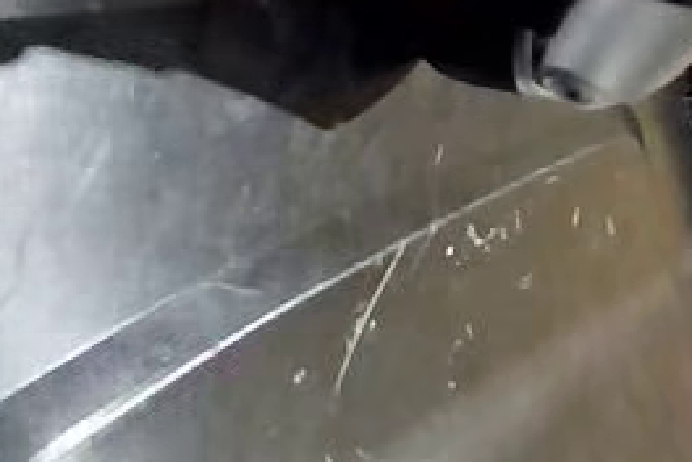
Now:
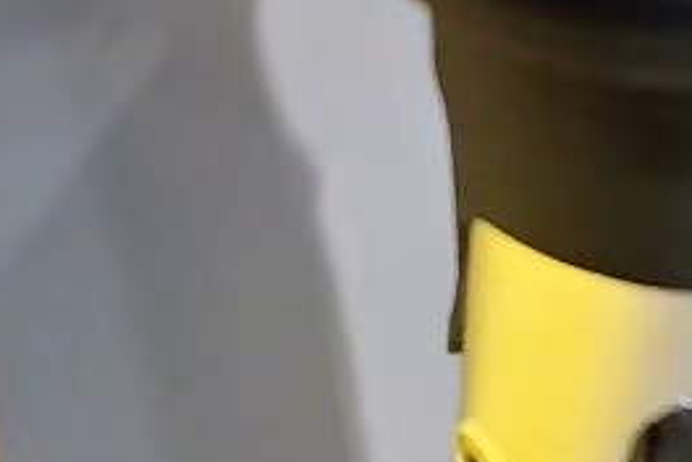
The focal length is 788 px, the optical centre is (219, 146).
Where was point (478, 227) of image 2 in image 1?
on the gripper
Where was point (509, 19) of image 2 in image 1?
on the gripper
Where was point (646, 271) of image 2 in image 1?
on the gripper
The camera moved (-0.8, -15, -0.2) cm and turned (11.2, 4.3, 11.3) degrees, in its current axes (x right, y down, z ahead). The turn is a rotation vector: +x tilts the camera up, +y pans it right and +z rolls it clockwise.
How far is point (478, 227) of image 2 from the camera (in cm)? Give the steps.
Match in image 1: it moves with the camera, so can't triangulate
Estimated depth ≈ 7.3 cm
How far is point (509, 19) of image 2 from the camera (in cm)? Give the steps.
Match in image 1: it moves with the camera, so can't triangulate
Estimated depth ≈ 5.6 cm
